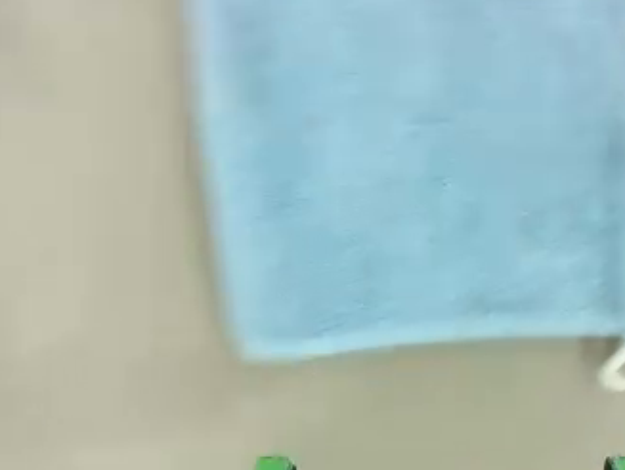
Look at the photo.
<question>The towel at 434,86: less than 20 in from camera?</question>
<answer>yep</answer>
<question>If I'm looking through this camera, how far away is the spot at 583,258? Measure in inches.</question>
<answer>9.9</answer>
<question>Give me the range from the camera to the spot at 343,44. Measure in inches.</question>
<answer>9.2</answer>
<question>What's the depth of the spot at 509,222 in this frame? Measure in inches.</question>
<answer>9.8</answer>
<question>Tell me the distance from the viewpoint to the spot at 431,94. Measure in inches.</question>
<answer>9.3</answer>
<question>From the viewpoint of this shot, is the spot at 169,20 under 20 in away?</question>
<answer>yep</answer>
